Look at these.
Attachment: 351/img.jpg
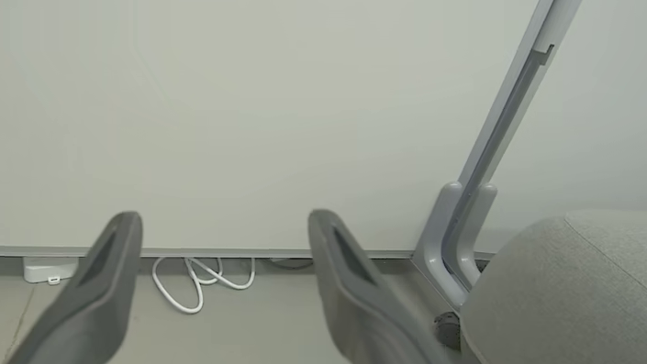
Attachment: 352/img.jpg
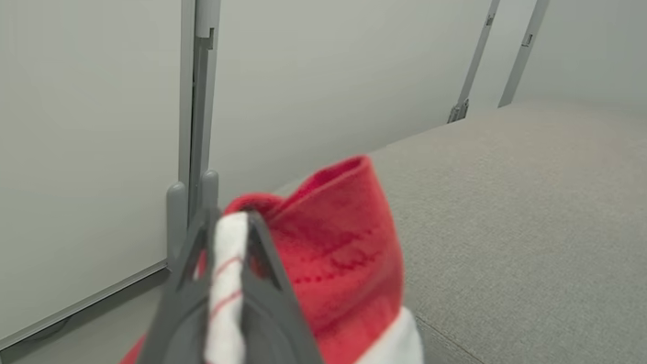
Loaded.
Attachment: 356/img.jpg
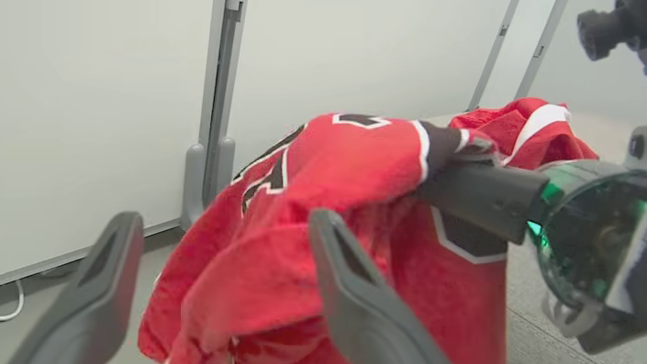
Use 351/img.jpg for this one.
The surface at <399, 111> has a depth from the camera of 76 cm.
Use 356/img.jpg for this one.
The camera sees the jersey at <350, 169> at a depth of 14 cm.
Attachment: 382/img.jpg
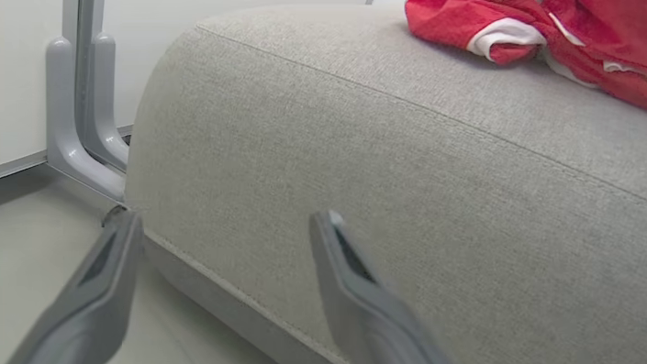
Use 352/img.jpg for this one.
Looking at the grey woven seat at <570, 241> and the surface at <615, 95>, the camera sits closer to the grey woven seat at <570, 241>.
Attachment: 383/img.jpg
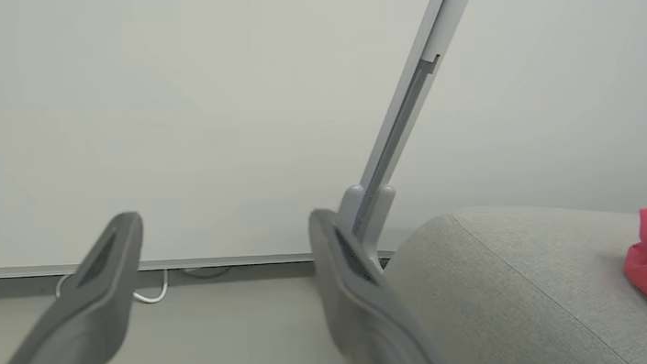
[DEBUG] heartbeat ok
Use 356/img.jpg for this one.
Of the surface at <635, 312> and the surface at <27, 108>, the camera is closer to the surface at <635, 312>.
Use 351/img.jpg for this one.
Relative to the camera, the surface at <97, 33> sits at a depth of 54 cm.
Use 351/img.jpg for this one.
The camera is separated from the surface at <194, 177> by 70 cm.
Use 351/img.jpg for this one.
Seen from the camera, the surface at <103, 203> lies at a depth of 66 cm.
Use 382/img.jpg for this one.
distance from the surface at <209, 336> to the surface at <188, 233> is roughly 16 cm
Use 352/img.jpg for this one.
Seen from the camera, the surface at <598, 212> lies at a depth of 61 cm.
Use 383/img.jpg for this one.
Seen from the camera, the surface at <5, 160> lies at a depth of 54 cm.
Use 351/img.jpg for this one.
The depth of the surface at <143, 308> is 72 cm.
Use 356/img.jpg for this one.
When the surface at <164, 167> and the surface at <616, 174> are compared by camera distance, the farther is the surface at <164, 167>.
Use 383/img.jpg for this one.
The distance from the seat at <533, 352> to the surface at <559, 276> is 9 cm.
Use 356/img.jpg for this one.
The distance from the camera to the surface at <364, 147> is 15 cm.
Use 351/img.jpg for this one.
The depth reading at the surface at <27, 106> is 55 cm.
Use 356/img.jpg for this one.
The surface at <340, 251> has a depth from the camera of 9 cm.
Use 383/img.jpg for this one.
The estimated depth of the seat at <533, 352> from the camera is 49 cm.
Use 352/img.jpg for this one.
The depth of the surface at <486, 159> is 73 cm.
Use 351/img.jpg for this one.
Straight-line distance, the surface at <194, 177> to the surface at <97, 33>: 26 cm.
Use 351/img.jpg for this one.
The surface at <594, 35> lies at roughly 80 cm from the camera.
